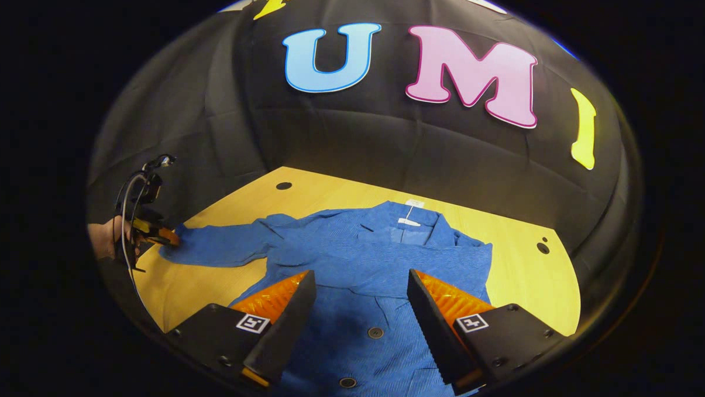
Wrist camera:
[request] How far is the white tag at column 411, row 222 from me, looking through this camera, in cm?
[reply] Approximately 43.0 centimetres
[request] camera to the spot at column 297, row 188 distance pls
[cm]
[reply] Approximately 57.6 centimetres
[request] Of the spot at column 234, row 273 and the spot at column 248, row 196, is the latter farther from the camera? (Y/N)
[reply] Y
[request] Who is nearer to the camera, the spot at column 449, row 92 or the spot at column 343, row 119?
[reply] The spot at column 449, row 92
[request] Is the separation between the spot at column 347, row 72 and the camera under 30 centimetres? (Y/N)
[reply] N
